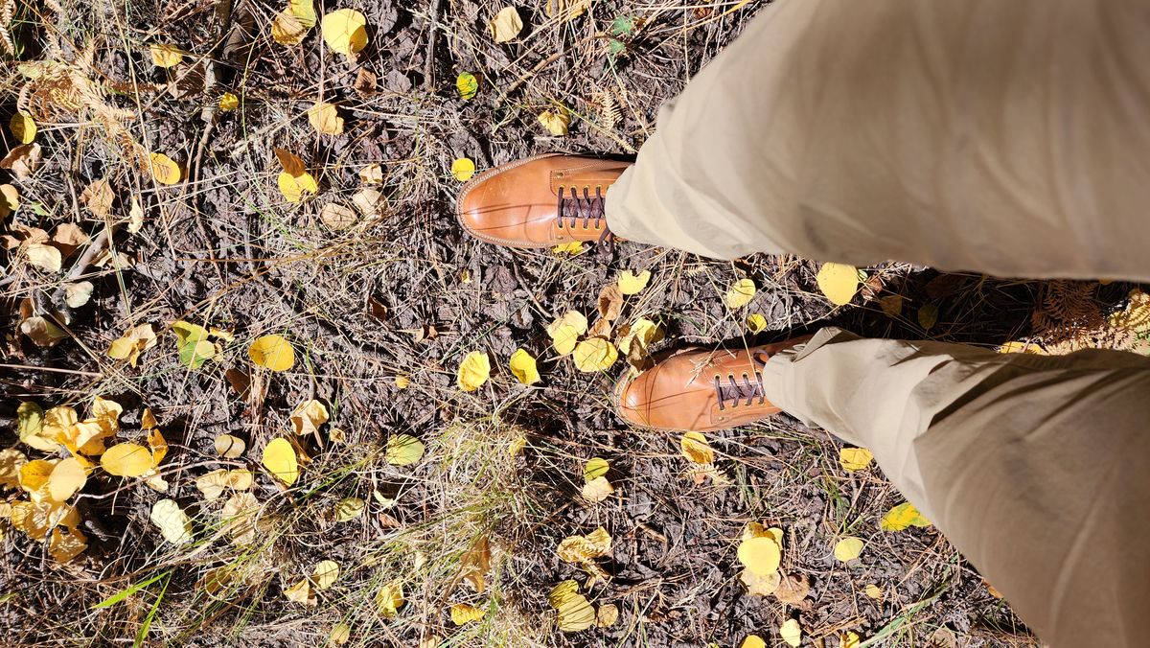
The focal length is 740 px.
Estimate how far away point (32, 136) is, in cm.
87.1
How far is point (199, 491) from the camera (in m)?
0.91
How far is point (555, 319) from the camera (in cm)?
91.5
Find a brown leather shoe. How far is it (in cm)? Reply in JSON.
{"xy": [701, 390], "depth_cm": 88.3}
